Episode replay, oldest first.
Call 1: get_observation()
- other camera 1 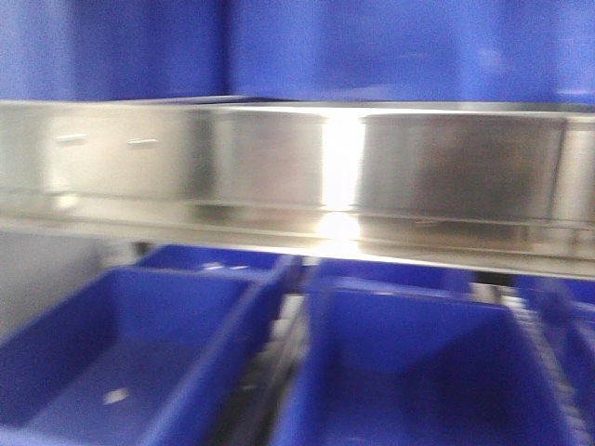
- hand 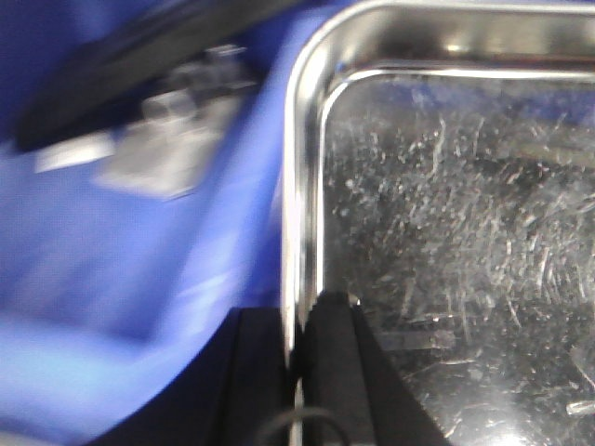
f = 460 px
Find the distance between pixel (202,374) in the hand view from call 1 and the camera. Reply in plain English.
Looks like 7.8 cm.
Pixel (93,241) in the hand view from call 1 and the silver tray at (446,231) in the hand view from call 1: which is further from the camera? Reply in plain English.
Pixel (93,241) in the hand view from call 1 is deeper.
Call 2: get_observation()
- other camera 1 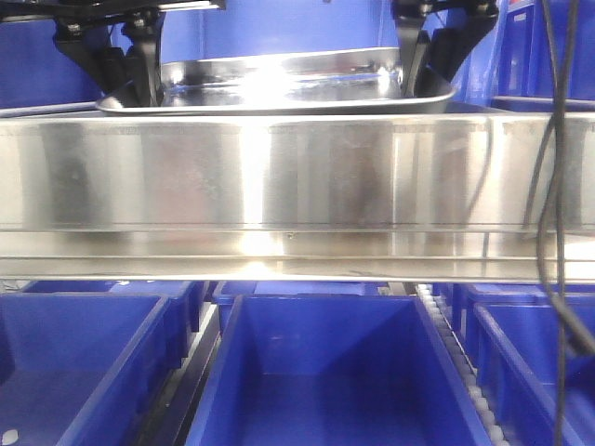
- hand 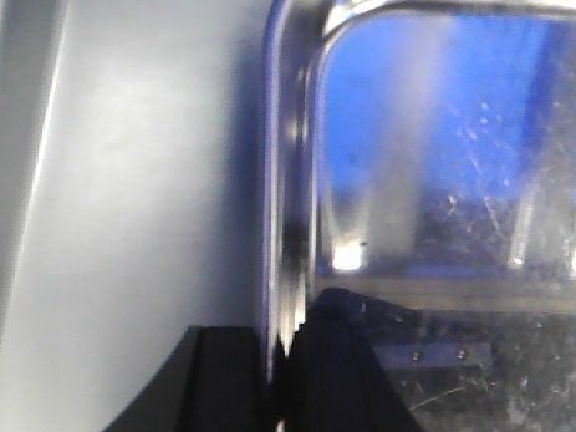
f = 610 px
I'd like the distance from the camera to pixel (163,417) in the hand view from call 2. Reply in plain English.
Pixel (163,417) in the hand view from call 2 sits about 8.2 cm away.
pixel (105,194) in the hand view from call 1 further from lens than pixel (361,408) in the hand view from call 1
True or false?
True
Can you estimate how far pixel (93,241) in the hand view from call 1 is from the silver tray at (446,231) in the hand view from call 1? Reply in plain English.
Best guess: 34.0 cm.
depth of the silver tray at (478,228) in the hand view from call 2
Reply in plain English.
Roughly 14.3 cm from the viewpoint.
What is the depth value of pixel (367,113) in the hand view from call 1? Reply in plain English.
Somewhere near 15.7 cm.
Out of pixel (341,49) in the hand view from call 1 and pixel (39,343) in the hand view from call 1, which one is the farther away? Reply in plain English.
It's pixel (39,343) in the hand view from call 1.
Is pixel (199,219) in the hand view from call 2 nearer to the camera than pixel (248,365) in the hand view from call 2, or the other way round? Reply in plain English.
Pixel (248,365) in the hand view from call 2 is in front.
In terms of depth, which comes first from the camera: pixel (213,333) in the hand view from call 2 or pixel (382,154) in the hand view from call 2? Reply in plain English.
Pixel (213,333) in the hand view from call 2 is nearer the lens.
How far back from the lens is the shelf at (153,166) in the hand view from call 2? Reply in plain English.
Looks like 14.2 cm.
